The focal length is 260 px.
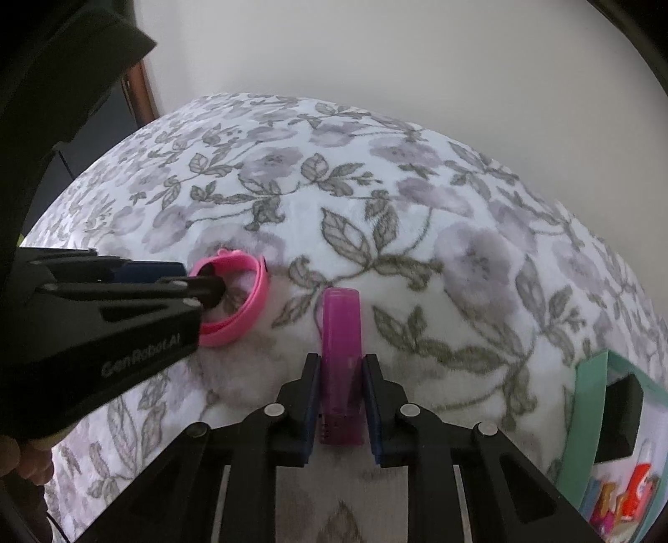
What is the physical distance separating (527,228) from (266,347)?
0.754 ft

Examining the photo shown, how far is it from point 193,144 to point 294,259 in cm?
27.1

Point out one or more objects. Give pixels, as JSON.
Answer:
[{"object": "green open box", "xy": [589, 418]}, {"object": "pink looped watch band", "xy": [254, 292]}]

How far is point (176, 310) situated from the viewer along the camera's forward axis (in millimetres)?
75

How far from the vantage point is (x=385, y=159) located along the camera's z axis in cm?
22.1

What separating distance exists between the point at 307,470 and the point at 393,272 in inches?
4.73

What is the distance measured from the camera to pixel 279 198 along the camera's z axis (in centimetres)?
18.9

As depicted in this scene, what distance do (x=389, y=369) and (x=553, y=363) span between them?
11.5 centimetres

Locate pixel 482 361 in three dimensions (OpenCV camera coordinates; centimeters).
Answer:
(8.0, 3.7, 12.4)

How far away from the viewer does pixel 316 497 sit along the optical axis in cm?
9.1

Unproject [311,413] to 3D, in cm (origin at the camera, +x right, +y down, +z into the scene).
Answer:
(-0.9, 4.1, 8.1)

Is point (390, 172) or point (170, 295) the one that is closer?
point (170, 295)

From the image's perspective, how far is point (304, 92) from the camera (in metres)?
0.35

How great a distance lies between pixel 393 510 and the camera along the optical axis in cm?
8.7

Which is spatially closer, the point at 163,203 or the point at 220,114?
the point at 163,203

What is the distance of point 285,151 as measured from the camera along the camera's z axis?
23.3cm

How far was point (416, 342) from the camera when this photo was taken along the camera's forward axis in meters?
0.13

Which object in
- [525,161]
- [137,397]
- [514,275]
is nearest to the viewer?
[137,397]
